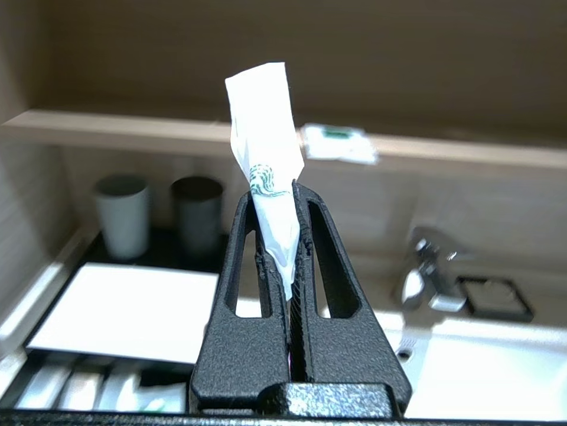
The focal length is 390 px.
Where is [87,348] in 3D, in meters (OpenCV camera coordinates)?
(-0.230, 0.159, 0.431)

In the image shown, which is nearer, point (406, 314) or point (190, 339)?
point (190, 339)

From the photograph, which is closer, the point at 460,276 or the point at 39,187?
the point at 39,187

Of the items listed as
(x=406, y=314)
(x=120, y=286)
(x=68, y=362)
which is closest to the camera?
(x=68, y=362)

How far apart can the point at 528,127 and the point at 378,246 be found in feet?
0.91

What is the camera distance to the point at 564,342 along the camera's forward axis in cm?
62.1

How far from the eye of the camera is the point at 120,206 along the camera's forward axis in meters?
0.51

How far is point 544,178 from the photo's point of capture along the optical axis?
1.495ft

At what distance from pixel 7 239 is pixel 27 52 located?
23.7 centimetres

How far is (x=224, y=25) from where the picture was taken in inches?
20.63

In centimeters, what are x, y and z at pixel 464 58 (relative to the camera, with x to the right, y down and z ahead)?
(24.3, -20.9, 54.7)

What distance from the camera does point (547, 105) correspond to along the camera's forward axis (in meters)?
0.58

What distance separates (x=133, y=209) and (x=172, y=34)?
250mm

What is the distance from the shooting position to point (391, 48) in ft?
1.77

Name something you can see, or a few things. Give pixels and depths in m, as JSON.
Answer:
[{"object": "ledge", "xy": [117, 130], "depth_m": 0.437}]

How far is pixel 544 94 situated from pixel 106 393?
69.6 centimetres

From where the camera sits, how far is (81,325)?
1.493 ft

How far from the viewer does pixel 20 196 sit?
1.570 ft
